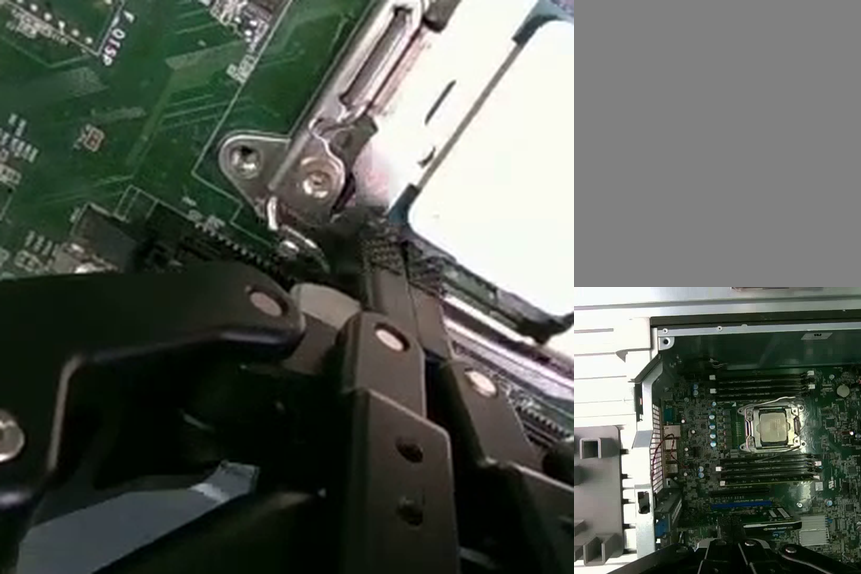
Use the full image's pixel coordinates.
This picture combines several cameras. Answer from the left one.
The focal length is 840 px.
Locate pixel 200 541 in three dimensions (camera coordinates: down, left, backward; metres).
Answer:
(0.024, 0.008, -0.077)

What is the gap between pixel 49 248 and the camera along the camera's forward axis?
19.4cm

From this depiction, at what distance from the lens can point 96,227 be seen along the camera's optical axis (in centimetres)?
19.0

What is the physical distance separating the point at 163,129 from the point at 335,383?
92 millimetres

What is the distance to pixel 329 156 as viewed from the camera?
0.17 m

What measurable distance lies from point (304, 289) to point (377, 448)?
0.162ft

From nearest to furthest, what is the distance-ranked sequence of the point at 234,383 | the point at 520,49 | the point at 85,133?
1. the point at 234,383
2. the point at 520,49
3. the point at 85,133

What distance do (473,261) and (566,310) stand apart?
0.02 m

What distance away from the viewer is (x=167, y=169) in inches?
7.19

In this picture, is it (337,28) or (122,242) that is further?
(122,242)

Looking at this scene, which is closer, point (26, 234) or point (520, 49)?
point (520, 49)

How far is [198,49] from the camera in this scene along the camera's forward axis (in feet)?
0.56

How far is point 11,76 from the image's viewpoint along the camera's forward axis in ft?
0.58

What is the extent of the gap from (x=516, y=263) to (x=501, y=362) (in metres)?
0.03

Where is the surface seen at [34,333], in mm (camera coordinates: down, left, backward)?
(5, 26, -87)

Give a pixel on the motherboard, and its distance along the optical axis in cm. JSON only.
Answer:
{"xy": [133, 91], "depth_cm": 17.6}

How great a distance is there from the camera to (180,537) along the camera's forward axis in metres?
0.08

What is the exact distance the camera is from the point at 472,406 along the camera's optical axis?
0.11 meters
